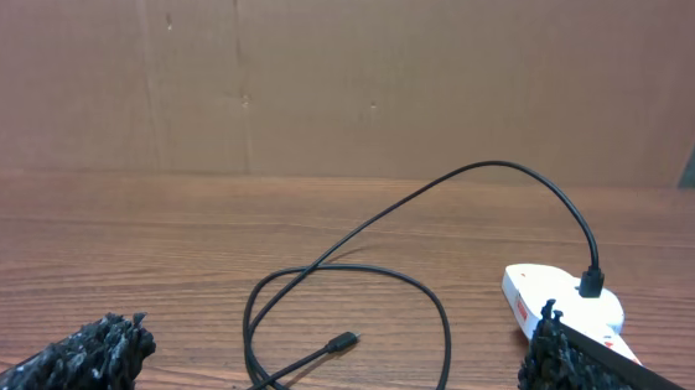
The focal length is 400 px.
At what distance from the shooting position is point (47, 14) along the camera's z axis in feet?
1.818

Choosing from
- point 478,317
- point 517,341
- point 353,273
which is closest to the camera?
point 517,341

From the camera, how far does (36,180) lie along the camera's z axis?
0.612 m

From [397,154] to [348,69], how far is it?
0.145m

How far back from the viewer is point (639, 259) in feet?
1.469

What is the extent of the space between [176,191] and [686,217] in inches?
27.63

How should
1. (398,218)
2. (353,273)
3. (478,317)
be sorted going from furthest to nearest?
(398,218), (353,273), (478,317)

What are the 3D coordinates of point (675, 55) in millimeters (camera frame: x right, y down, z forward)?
(436, -186, 539)

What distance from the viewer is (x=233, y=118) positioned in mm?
607

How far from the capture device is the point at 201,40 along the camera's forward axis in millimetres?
561

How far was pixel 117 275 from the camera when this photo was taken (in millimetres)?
405

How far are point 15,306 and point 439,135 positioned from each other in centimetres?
54.0

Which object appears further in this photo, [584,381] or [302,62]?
[302,62]

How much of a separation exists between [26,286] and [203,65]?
1.164ft

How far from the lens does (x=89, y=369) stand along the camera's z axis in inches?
2.92

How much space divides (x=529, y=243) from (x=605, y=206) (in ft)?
0.574

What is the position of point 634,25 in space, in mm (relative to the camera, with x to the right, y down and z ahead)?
(374, -221, 526)

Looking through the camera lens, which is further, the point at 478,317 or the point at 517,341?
the point at 478,317

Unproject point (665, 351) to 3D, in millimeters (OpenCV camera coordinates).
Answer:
(259, 127, 332)

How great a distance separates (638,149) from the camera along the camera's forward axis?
23.53 inches

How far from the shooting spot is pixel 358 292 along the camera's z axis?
0.389m

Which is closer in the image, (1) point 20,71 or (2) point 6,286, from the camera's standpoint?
(2) point 6,286

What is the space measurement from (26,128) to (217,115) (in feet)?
1.051
